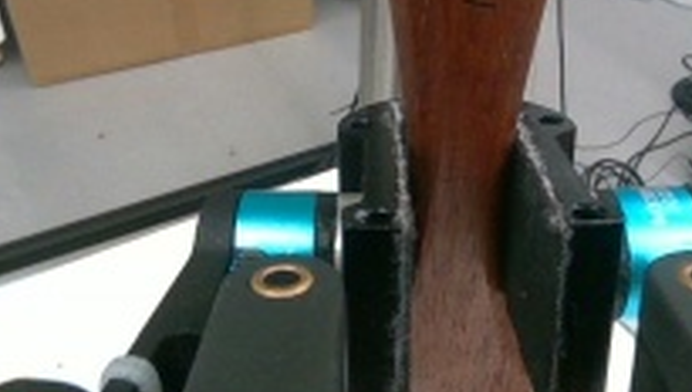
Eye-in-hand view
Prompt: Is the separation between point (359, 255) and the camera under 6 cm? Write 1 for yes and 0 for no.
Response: 0

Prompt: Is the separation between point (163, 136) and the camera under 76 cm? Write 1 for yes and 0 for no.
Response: 0

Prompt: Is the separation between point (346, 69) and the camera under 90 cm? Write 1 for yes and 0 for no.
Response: 0

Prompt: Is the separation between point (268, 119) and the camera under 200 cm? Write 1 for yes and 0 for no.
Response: 1

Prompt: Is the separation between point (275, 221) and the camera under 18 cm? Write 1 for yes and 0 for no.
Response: 1

